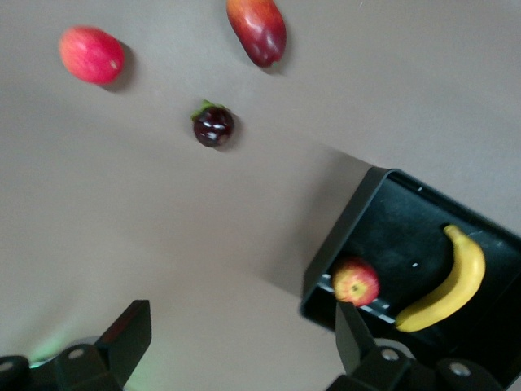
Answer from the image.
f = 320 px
**How far is the apple @ (355,283) displaced sideways from the gripper fingers, in inches? A rough figure will do. Don't use digits.**
right by six inches

**How far away along the pointing direction is the banana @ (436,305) from the gripper fingertips, in inches? A rough figure will do. Don't use digits.**
twelve inches

**Guess how far the apple @ (355,283) is from the lens. [inches] A rough figure will do. Don't use digits.**
eighteen inches

**From the jaws, how far left or right is the banana, in inches? A rough figure will do. Don't use digits.**
right by eleven inches

